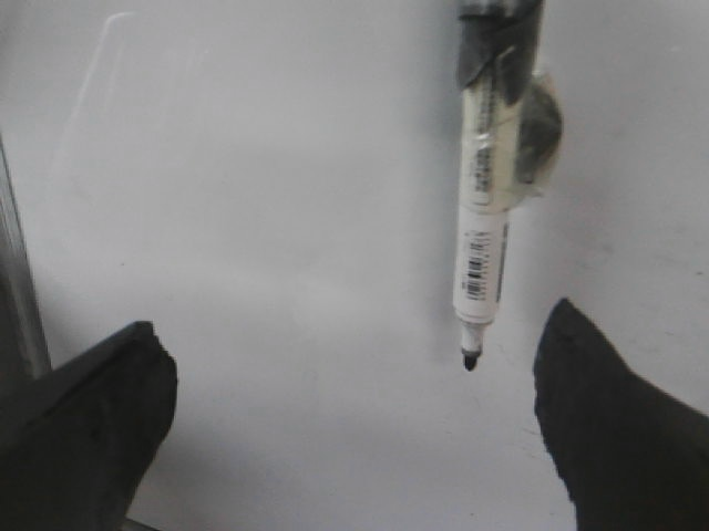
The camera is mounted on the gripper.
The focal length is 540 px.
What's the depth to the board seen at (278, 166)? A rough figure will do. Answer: 0.21 m
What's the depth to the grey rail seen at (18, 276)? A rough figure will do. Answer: 0.29 m
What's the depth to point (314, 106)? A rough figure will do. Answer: 0.20 m
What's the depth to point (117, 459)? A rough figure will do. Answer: 0.09 m
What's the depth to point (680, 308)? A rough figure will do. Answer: 0.18 m
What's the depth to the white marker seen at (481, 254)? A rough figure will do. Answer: 0.17 m
